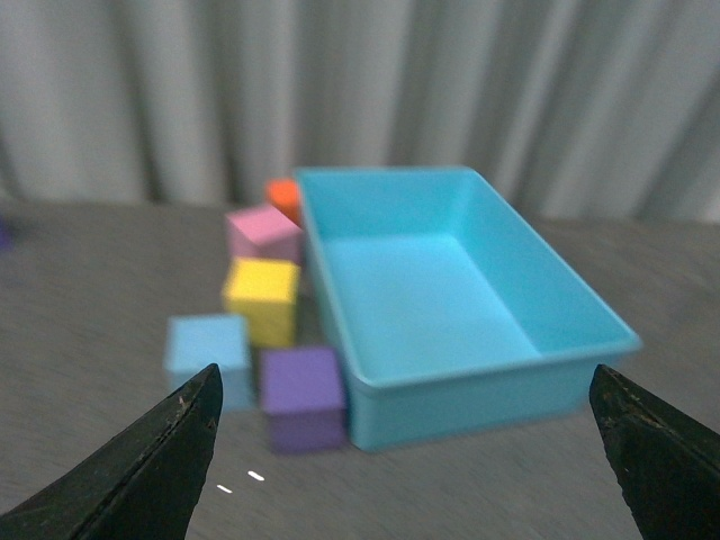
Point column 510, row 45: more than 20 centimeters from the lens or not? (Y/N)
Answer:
Y.
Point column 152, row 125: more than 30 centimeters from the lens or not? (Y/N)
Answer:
Y.
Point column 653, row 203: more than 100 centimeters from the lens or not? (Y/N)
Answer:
N.
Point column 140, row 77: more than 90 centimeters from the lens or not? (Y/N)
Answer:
N.
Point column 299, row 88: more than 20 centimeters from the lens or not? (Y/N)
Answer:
Y.
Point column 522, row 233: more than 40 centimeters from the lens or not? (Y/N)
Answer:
Y.
